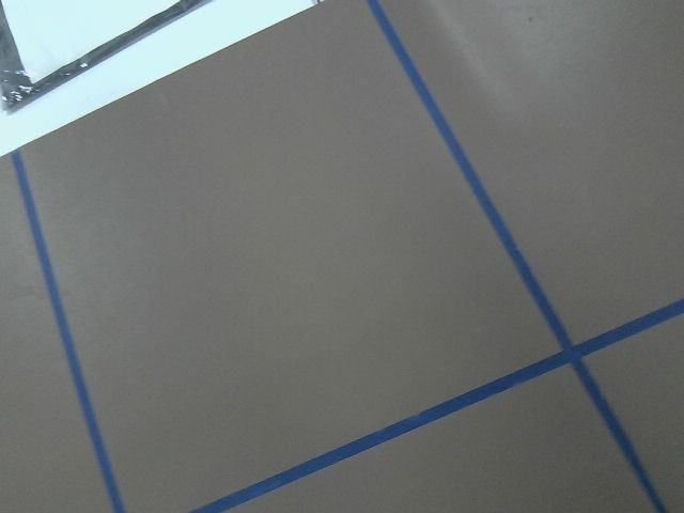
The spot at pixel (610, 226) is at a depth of 409 millimeters.
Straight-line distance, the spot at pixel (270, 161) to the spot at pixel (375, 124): 104 millimeters.
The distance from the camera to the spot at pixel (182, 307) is 452 millimeters.
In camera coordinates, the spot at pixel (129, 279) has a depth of 466 millimeters.
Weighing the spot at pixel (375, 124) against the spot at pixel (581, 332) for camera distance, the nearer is the spot at pixel (581, 332).
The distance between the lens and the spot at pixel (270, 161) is 469 millimeters.
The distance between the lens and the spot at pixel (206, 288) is 452 millimeters.
